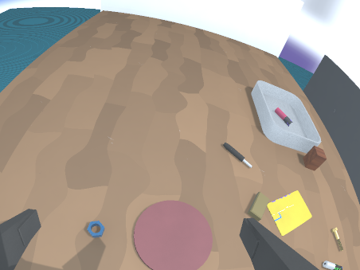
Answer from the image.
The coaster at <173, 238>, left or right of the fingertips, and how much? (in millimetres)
27mm to the right
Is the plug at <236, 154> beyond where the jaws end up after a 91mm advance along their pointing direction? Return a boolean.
true
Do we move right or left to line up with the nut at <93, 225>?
left
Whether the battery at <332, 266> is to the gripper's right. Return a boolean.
true
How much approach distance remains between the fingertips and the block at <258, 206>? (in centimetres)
about 14.1cm
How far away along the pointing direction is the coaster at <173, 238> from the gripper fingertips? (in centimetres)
about 9.8cm
